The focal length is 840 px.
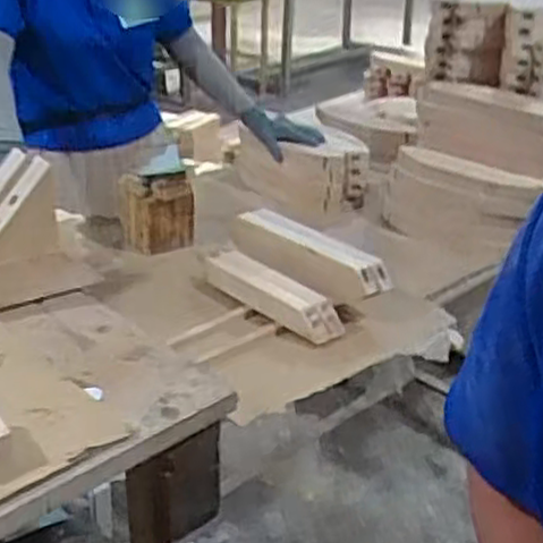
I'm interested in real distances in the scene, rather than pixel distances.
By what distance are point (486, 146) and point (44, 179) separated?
3.423 ft

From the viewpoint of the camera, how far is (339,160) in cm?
179.5

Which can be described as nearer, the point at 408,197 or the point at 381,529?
the point at 408,197

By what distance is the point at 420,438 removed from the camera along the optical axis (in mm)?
2247

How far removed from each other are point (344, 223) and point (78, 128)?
59.4 cm

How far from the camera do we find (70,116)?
1.717 metres

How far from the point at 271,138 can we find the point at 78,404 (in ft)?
4.009

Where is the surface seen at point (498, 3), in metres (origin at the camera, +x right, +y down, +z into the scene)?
(0.484, -0.570, 1.803)

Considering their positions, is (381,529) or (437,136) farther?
(381,529)

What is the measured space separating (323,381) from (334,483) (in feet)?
3.079

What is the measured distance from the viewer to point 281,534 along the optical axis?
1.937 meters

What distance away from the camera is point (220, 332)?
1.296 m

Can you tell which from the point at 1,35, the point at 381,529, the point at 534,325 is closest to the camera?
the point at 534,325

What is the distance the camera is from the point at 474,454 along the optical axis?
0.469 metres

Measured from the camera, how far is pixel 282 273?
1.395 m

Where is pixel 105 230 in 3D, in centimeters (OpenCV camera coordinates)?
(-33.5, -8.2, 169.4)

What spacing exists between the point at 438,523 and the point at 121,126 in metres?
1.185

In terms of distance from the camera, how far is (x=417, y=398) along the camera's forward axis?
2.325 meters

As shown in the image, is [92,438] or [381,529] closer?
[92,438]

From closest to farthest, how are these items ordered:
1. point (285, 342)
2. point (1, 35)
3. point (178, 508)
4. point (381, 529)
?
point (178, 508) → point (285, 342) → point (1, 35) → point (381, 529)

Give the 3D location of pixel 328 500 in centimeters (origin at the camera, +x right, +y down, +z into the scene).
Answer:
(13.9, 56.0, 203.5)

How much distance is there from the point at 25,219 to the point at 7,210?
0.019 m

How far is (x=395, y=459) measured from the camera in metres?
2.169
